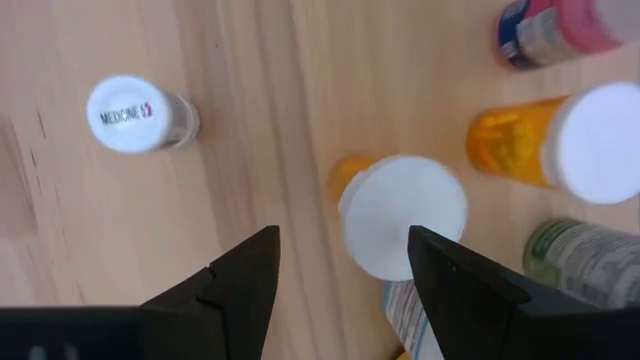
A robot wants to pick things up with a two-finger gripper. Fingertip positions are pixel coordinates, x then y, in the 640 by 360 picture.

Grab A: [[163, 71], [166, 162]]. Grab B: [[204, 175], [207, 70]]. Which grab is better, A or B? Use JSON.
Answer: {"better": "A", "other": "slips"}

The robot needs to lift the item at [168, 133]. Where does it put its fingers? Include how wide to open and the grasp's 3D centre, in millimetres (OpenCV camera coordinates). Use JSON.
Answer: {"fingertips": [[153, 169], [159, 63]], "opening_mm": 56, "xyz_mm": [-86, -34, 170]}

